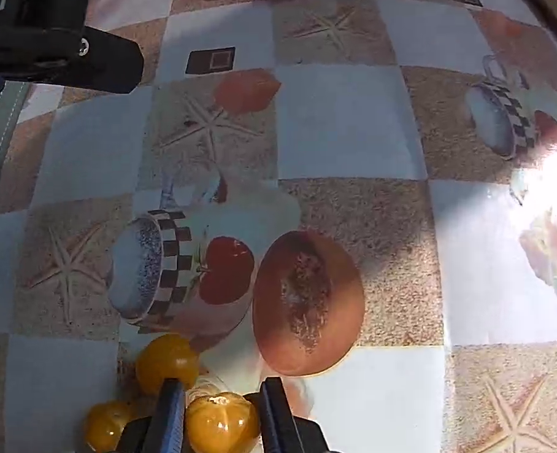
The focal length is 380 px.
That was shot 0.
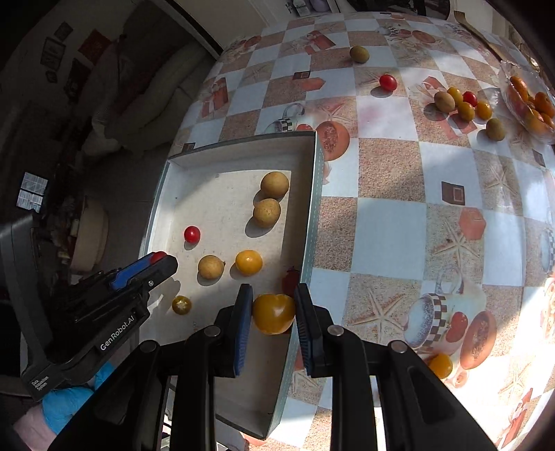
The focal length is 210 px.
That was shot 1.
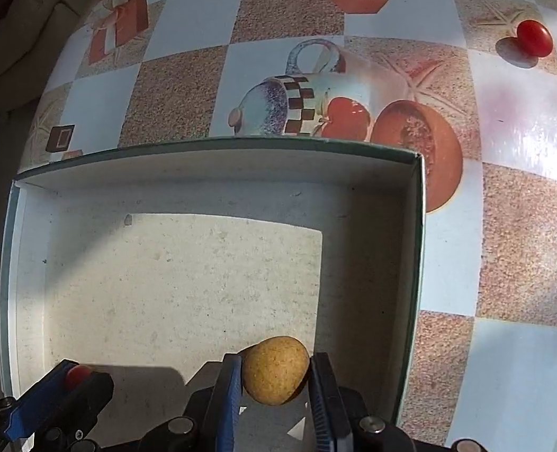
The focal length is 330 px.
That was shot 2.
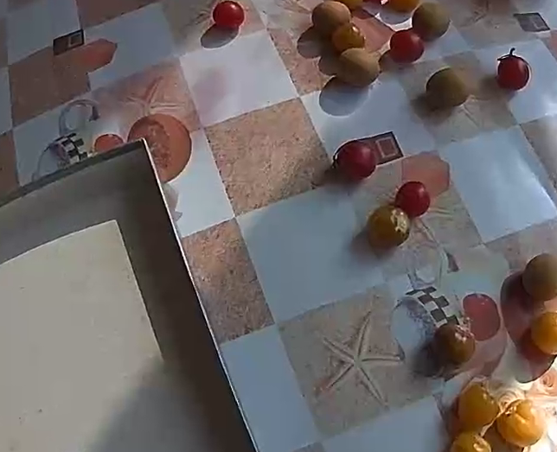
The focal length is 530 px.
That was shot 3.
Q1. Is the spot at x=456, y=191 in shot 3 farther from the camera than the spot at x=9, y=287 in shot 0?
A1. Yes.

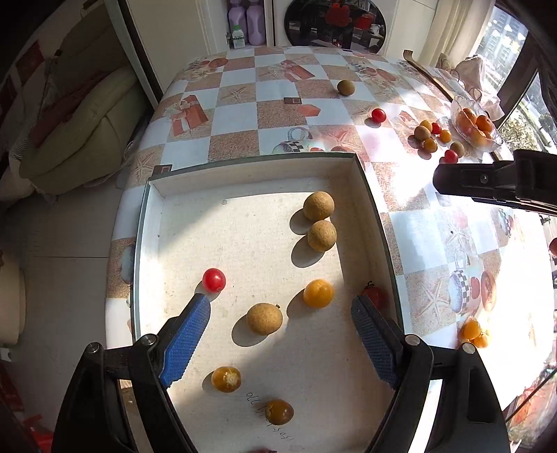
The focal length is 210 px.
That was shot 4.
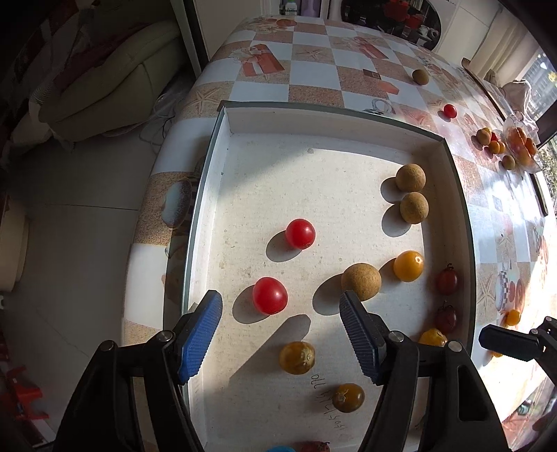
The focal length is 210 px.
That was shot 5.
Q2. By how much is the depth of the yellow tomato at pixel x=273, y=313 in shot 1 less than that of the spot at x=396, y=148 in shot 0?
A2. 53 mm.

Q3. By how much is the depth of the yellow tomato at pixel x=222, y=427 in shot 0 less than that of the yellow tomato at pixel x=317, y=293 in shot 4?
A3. 55 mm.

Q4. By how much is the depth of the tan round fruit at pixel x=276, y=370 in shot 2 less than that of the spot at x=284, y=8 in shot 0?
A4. 91 mm.

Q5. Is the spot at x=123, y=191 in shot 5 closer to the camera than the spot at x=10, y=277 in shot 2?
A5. No.

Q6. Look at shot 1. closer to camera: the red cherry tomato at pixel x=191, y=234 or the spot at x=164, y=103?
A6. The red cherry tomato at pixel x=191, y=234.

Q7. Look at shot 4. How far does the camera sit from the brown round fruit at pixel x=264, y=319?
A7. 147 mm.

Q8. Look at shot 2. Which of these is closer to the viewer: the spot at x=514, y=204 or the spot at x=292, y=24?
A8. The spot at x=514, y=204.

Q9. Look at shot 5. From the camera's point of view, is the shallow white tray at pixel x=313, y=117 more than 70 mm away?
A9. Yes.

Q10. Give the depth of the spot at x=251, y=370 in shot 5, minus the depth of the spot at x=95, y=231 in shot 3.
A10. -176 mm.

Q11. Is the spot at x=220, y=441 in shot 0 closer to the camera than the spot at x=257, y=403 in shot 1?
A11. Yes.

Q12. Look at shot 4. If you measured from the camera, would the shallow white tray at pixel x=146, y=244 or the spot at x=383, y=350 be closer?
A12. The spot at x=383, y=350.

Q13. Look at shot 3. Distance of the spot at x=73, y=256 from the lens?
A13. 301 mm.

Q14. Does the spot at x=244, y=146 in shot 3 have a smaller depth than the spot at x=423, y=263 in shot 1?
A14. No.

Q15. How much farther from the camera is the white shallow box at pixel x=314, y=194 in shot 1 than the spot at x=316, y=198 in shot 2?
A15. 30 mm.

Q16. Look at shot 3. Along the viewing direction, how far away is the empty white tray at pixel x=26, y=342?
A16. 281 mm.

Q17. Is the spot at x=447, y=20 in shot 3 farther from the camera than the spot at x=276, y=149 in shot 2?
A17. Yes.

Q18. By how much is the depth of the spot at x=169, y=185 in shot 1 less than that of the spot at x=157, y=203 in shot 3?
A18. 44 mm.

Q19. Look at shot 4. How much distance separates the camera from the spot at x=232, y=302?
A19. 173 mm.

